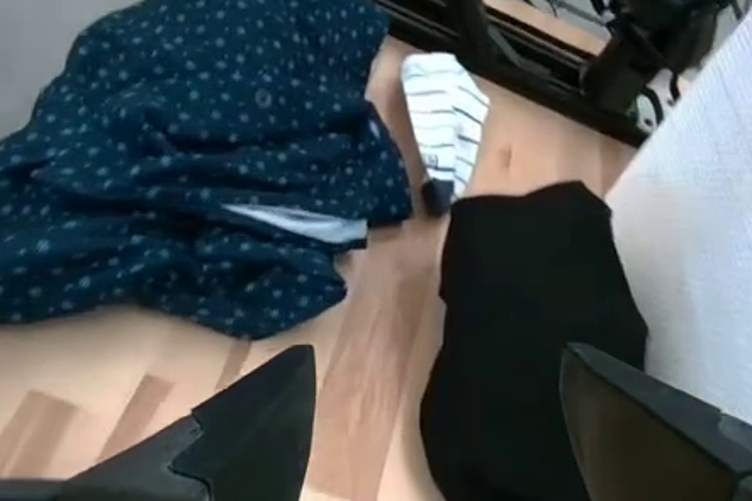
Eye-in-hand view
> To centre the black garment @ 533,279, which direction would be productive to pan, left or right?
right
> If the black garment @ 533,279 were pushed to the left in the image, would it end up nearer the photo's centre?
yes
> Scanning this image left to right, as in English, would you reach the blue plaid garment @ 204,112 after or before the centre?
before
